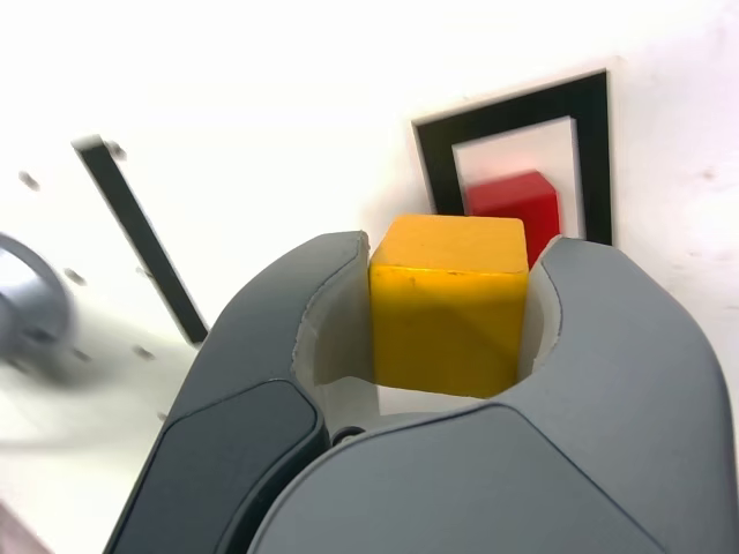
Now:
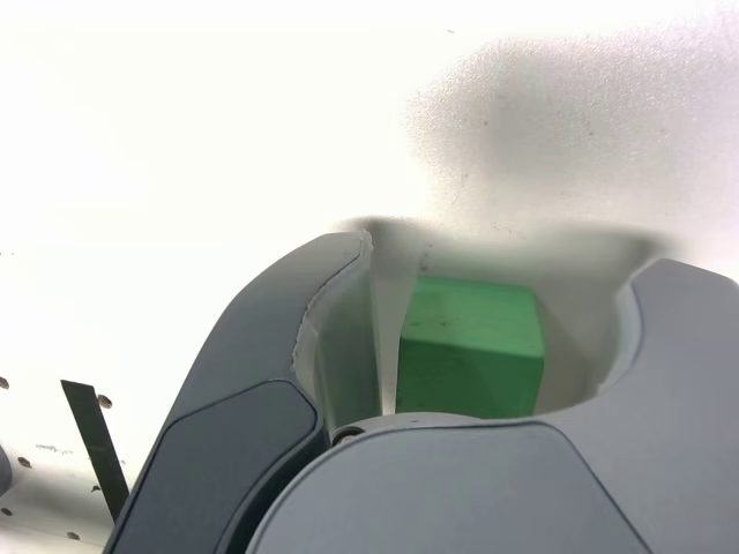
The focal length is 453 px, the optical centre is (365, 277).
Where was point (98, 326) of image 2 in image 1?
[81, 49]
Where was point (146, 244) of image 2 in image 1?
out of view
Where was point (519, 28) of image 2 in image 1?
out of view
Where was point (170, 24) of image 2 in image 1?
out of view
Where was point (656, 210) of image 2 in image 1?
out of view
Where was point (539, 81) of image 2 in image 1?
out of view
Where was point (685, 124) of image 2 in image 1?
out of view
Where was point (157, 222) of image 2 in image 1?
out of view
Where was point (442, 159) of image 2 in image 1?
out of view
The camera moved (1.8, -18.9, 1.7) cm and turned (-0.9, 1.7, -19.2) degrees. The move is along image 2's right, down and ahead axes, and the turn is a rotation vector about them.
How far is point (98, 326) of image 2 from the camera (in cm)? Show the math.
Same point in image 1: (81, 49)
Lens distortion: small
With the camera's turn undone = (81, 49) rotated by (0.9, -1.7, 19.2) degrees = (155, -49)
Disparity in y = -49 - 326 = -375 px
Pixels from centre = -49 - 277 = -326 px
Depth = (focal length * move down - pixels from centre * move ahead) / disparity = (453 * (-18.9) - (-326) * 1.7) / (-375) = (-8561.7 - (-554.2)) / (-375) = -8007.5 / (-375) = 21.4 cm
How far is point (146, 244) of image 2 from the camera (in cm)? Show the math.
Same point in image 1: out of view, so can't triangulate
Depth ~ 18.2 cm
